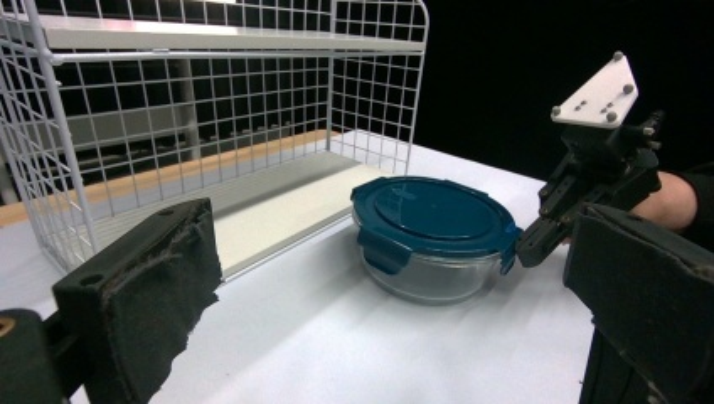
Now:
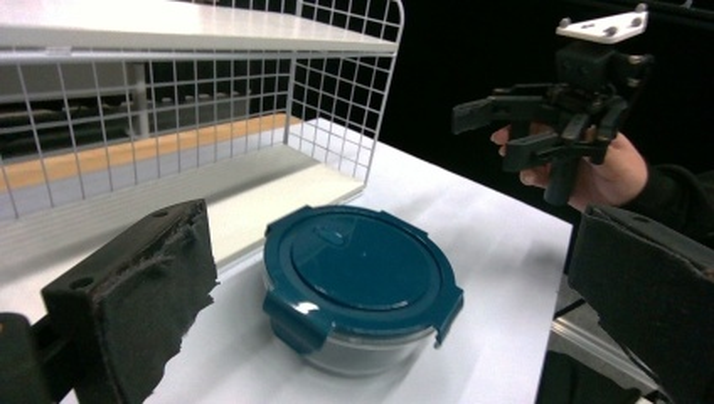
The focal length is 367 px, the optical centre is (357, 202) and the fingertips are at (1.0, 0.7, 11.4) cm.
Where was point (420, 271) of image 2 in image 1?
[482, 216]
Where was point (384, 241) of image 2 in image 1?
[449, 198]
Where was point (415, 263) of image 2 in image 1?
[477, 211]
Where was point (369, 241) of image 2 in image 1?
[437, 198]
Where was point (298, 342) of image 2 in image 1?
[388, 263]
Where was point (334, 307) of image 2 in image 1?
[413, 237]
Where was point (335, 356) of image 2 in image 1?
[417, 276]
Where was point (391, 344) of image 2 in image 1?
[463, 263]
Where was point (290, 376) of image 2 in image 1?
[380, 302]
